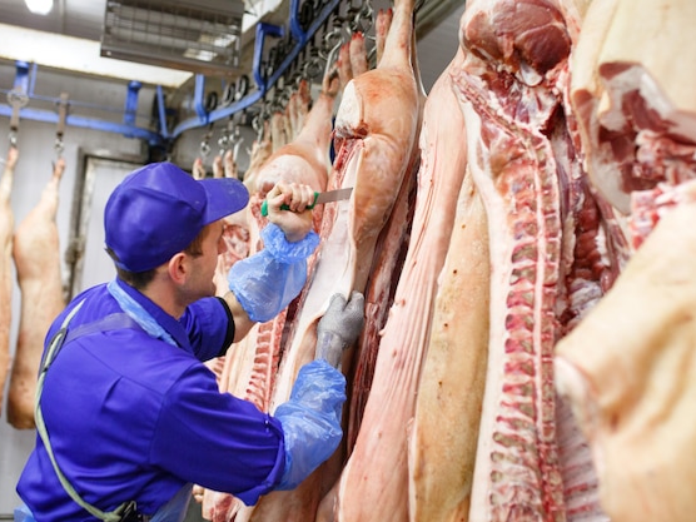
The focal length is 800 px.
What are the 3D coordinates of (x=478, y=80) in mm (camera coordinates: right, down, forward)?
(250, -344, 1525)

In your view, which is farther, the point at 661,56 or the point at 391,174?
the point at 391,174

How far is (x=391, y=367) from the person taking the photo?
5.57 feet

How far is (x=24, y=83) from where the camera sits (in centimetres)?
514

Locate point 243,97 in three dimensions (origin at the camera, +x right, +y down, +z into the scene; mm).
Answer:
(-531, -833, 4062)

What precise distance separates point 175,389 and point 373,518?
52 cm

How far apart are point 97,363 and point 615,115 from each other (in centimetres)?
137

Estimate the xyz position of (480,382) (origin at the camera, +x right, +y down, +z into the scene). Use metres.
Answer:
(0.24, 0.22, 1.43)

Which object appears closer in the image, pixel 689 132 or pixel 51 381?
pixel 689 132

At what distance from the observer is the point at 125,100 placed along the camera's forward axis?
5.94 metres

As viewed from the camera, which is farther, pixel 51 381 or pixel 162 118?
pixel 162 118

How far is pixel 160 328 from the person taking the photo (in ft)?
6.76

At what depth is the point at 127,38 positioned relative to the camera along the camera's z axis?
377cm

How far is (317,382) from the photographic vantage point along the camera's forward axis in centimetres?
191

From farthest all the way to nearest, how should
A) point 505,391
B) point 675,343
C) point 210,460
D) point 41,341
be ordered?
point 41,341
point 210,460
point 505,391
point 675,343

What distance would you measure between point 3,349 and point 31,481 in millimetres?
3439

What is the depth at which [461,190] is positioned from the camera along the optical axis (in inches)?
62.2

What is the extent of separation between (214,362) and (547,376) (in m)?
2.39

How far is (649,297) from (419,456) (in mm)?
752

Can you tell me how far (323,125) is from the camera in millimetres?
2821

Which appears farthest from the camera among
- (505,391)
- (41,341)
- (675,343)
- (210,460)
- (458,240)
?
(41,341)

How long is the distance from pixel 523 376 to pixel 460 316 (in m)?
0.24

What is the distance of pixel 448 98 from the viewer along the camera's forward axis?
5.98 feet
